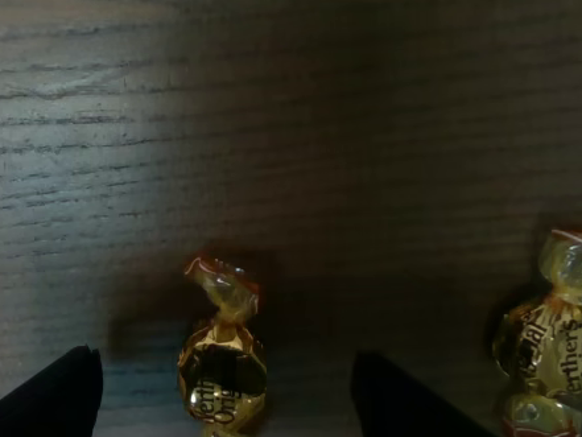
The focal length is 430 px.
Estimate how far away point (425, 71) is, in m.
0.096
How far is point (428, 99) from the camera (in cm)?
9.7
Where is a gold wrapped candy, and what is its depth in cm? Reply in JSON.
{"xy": [223, 365], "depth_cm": 9.1}
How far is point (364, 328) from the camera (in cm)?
10.8
